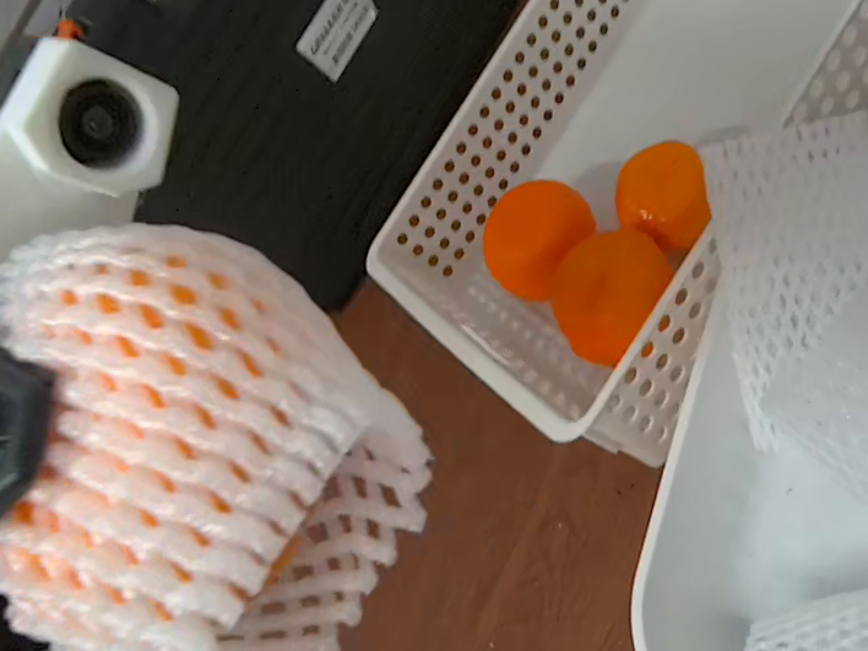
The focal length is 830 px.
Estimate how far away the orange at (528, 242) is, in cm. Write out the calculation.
Actual span ≈ 7.0 cm
Edge pixels: (501, 283), (567, 186)
Apparent span = √((567 - 501)² + (283 - 186)²) = 117 px
Distance = focal length · actual span / apparent span = 830 · 7.0 / 117 = 49.7 cm
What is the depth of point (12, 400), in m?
0.13
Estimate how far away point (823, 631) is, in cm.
31.2
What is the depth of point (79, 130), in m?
0.21
